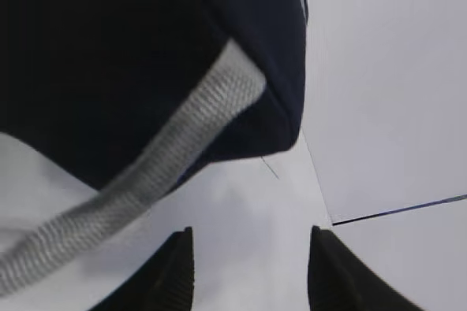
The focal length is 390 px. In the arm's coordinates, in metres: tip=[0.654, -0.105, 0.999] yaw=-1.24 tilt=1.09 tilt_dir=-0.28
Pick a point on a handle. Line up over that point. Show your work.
Handle: at (135, 190)
Going straight down, the gripper lands at: (8, 298)
Gap right in the image ~ -0.024 m (measured parallel to the ground, though from here the point appears right of the landing spot)
Gap up in the image ~ 0.023 m
Image right, in the arm's axes = (cos(yaw), sin(yaw)) = (cos(-1.24), sin(-1.24)) = (0.325, -0.946)
Image up, in the arm's axes = (-sin(yaw), cos(yaw)) = (0.946, 0.325)
Move = gap right * image right + gap up * image up = -0.024 * (0.325, -0.946) + 0.023 * (0.946, 0.325) = (0.014, 0.030) m
New position = tip + move = (0.654, -0.105) + (0.014, 0.030) = (0.668, -0.075) m
Length of the move = sqrt(0.014**2 + 0.030**2) = 0.033 m
Lined up to begin with (within 0.02 m)? 0.033 >= 0.02, so no
